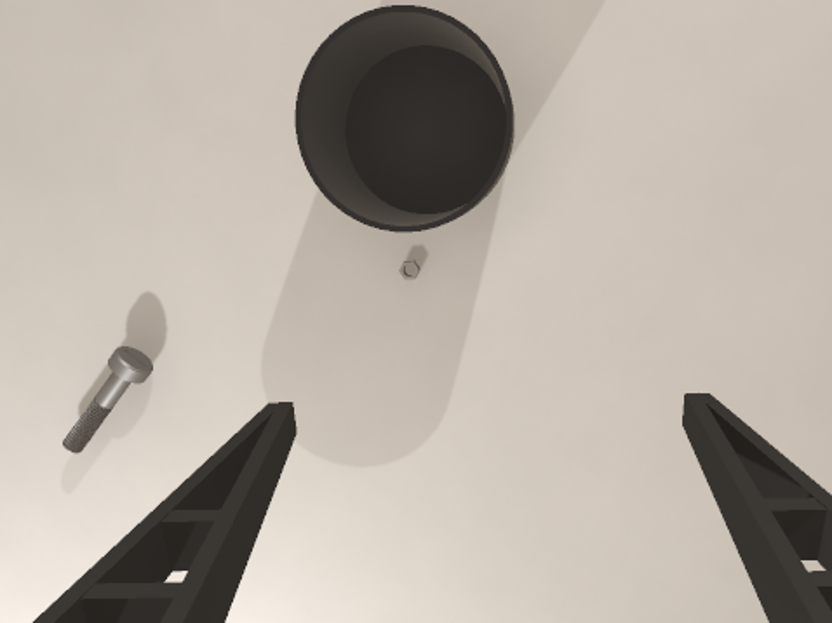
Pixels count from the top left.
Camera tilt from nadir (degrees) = 14
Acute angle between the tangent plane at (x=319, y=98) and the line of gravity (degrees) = 2
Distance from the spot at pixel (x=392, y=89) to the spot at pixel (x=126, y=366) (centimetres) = 21
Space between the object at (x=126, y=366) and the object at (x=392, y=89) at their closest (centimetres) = 16
